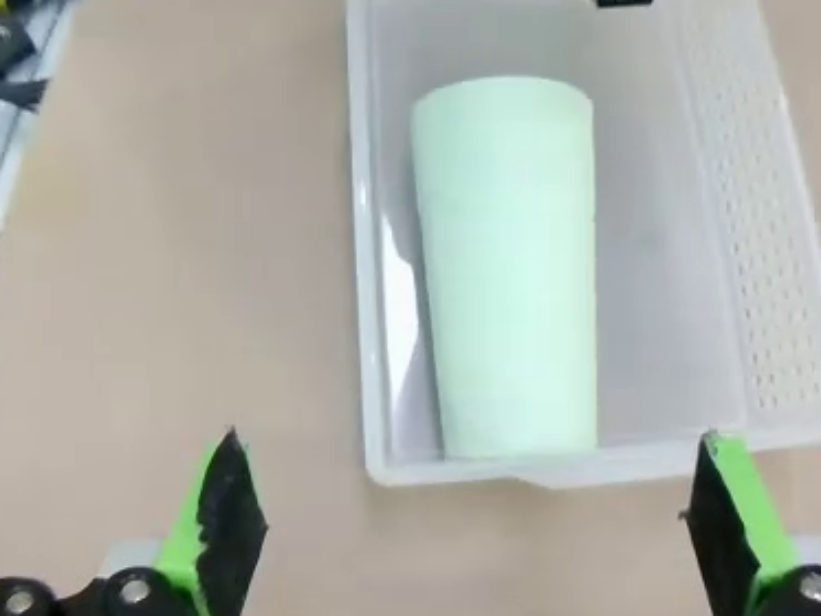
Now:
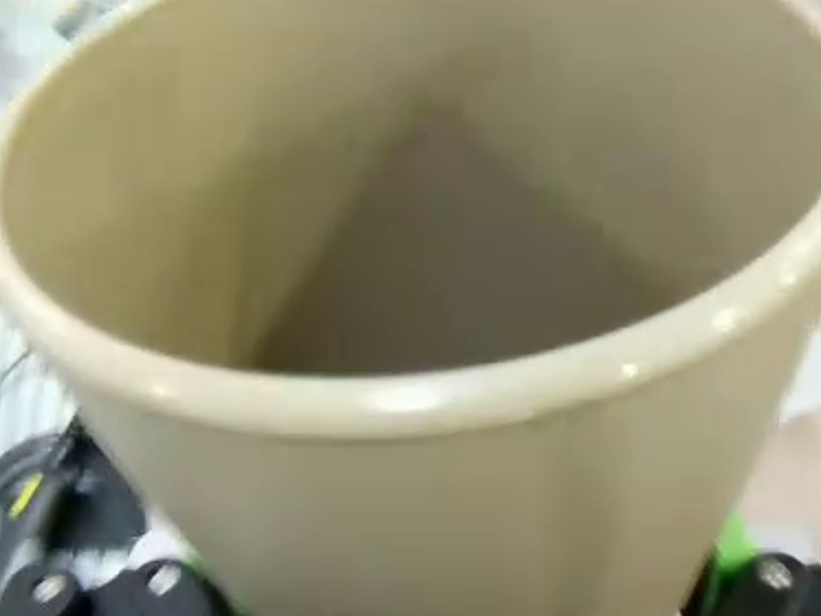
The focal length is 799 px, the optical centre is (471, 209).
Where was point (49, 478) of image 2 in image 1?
out of view
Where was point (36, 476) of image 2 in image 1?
out of view
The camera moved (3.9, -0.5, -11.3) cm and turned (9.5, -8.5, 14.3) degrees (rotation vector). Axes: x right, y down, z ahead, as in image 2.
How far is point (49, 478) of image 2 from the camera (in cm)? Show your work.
Same point in image 1: out of view, so can't triangulate
Depth by eye: about 58.6 cm
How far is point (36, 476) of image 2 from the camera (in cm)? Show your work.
Same point in image 1: out of view, so can't triangulate
Depth by eye: about 59.1 cm
